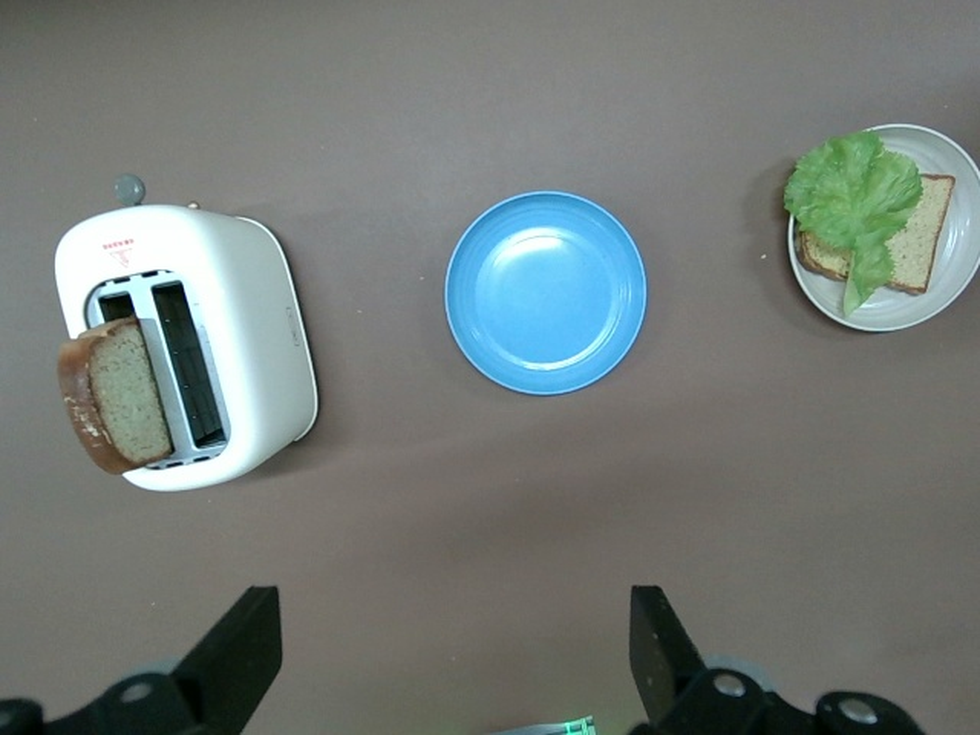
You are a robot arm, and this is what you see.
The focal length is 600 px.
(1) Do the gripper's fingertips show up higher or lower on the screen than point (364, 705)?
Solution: higher
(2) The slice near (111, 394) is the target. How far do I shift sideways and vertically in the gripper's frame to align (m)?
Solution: left: 0.256 m / up: 0.027 m
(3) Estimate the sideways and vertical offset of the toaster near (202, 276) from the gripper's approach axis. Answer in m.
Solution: left: 0.211 m / up: 0.111 m
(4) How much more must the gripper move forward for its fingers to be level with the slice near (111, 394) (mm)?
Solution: 246 mm
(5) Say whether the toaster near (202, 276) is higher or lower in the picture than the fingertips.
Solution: higher
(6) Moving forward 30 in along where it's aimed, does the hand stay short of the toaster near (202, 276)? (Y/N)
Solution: N
